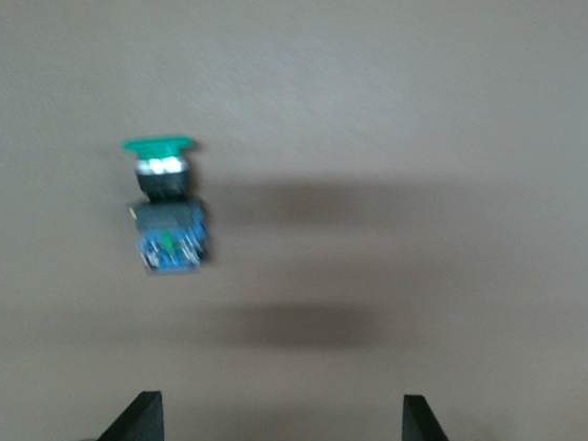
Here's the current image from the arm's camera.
how far left right up down to get on the green cap at column 166, row 147
Use centimeters.
left 7.4 and up 11.3
How far does the hand need to go straight ahead to be even with the green cap at column 166, row 147 (centimeters)? Digits only.
8.9
